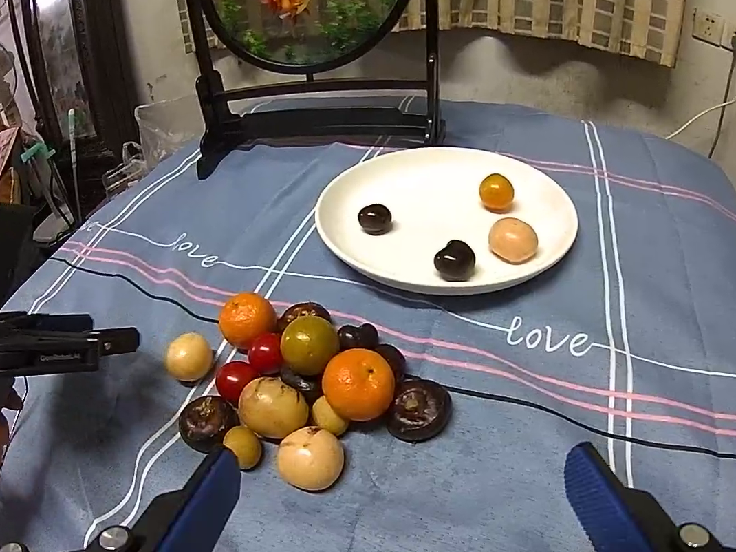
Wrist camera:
(1) Teleop here, how wide is the big orange at (359,380) so I can set the jaws? Answer in a sentence.
Solution: The big orange at (359,380) is roughly 4.4 cm across.
(2) Report the depth value at the black stand at (229,129). Answer in a sentence.
Solution: The distance between the camera and the black stand at (229,129) comes out to 57.3 cm.
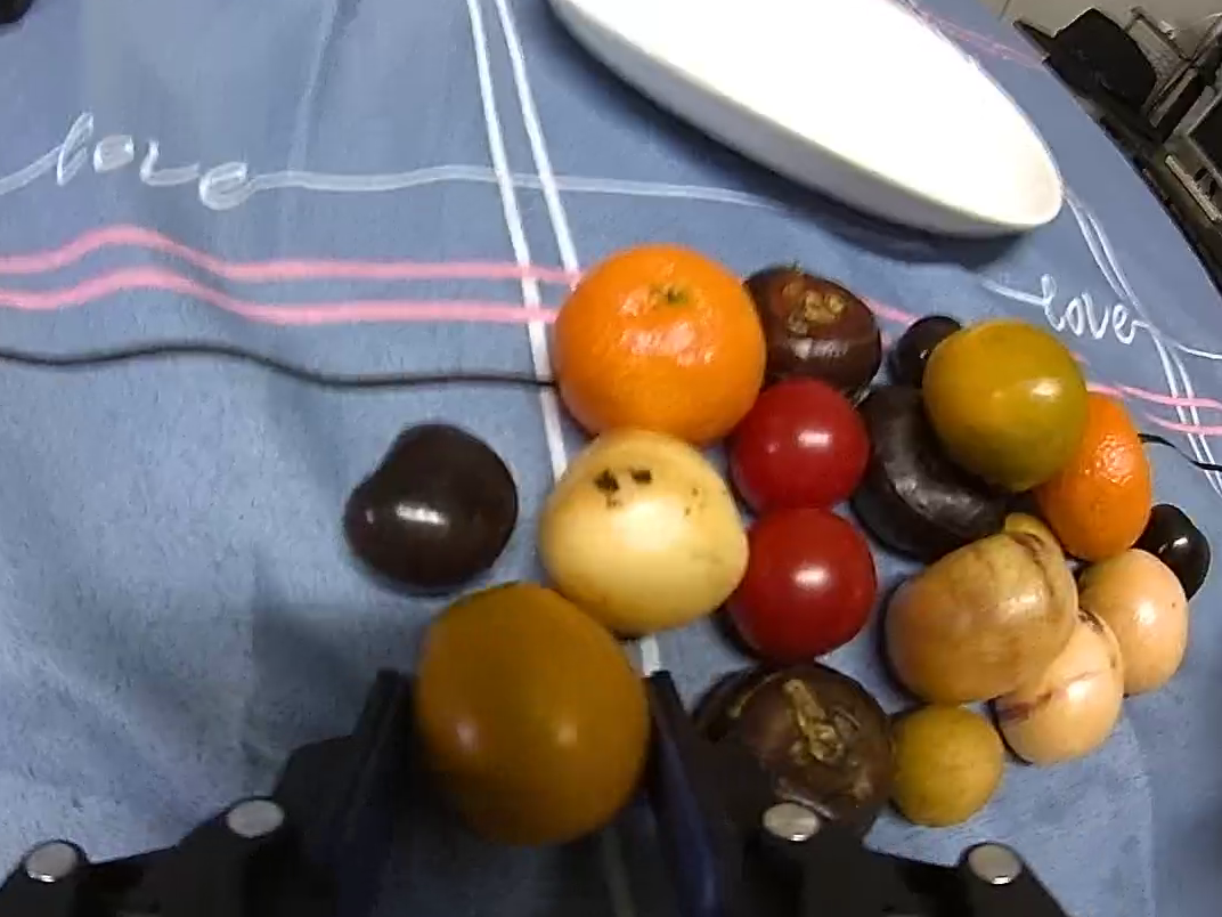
(3) Teleop here, how wide is the dark fruit at (430,519) so I can set the jaws? Answer in a sentence.
Solution: The dark fruit at (430,519) is roughly 2.7 cm across.
(4) Report the depth value at the yellow-brown round fruit at (531,709). Answer in a sentence.
Solution: The distance between the camera and the yellow-brown round fruit at (531,709) comes out to 9.7 cm.
